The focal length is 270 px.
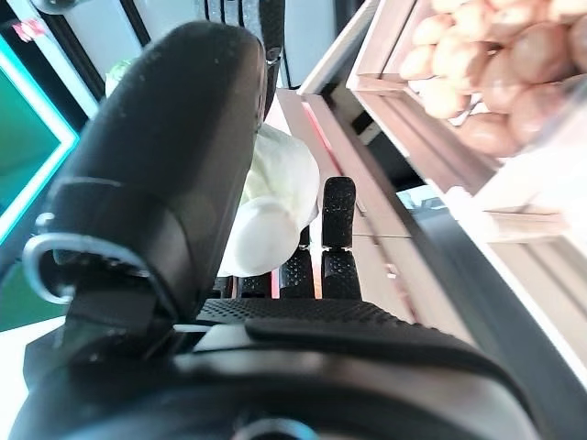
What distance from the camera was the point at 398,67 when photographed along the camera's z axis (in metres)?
0.561

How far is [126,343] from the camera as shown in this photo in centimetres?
4.8

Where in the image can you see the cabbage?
[267,210]

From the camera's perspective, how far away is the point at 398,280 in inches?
10.82
